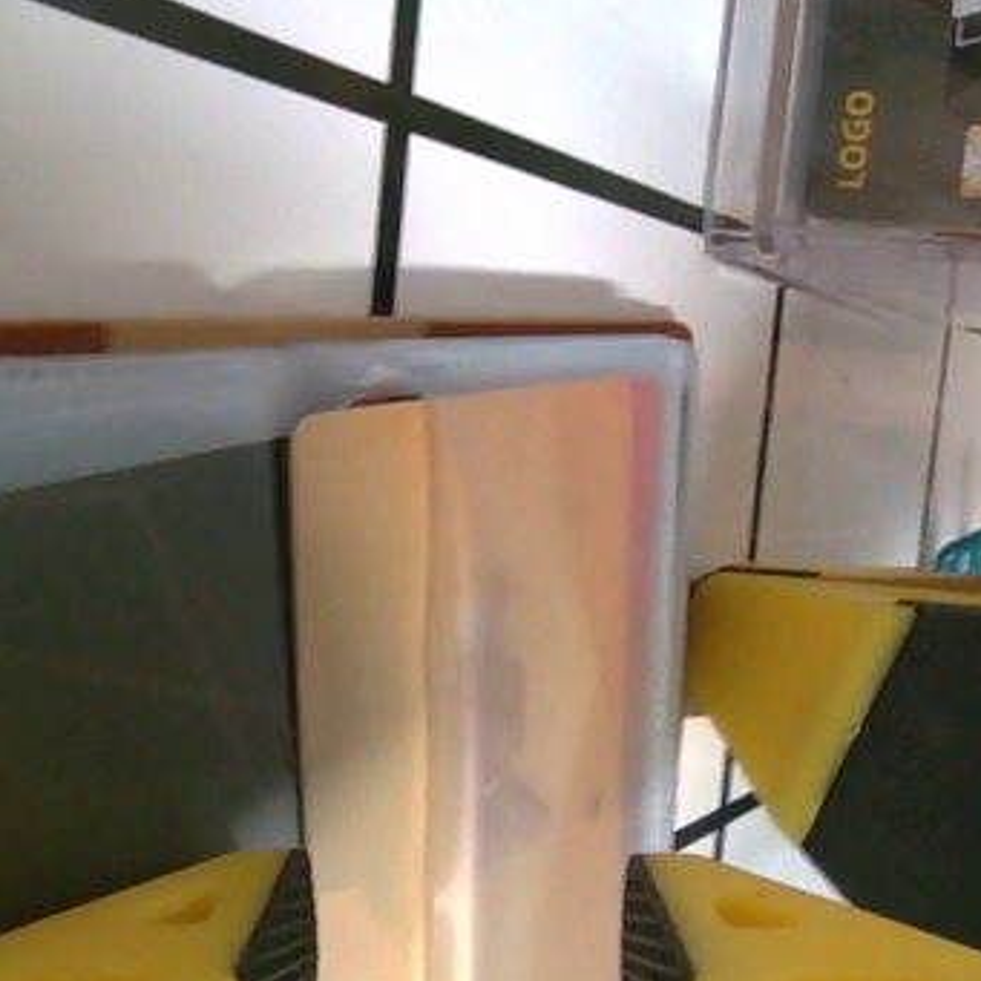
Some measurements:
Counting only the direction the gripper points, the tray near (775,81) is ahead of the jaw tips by 5 inches.
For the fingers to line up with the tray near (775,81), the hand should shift 2 inches right.
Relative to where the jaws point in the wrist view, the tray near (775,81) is 2 inches up.
